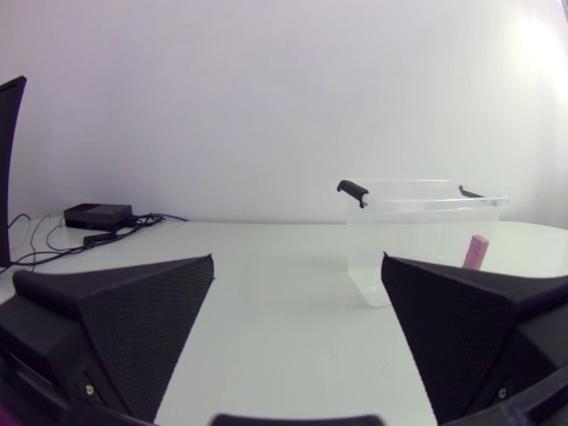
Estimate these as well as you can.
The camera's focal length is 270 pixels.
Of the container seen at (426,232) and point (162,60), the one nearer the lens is the container seen at (426,232).
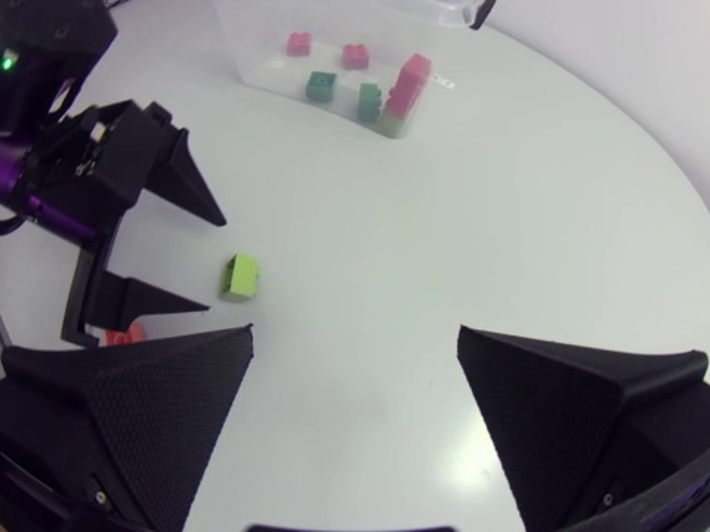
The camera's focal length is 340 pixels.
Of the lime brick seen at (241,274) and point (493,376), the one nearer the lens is point (493,376).
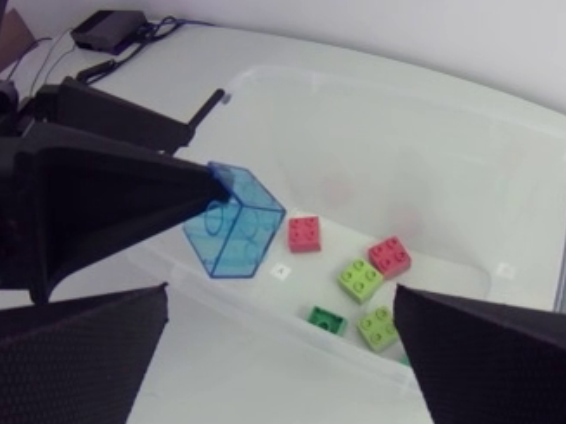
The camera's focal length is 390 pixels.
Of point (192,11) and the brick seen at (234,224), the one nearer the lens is the brick seen at (234,224).
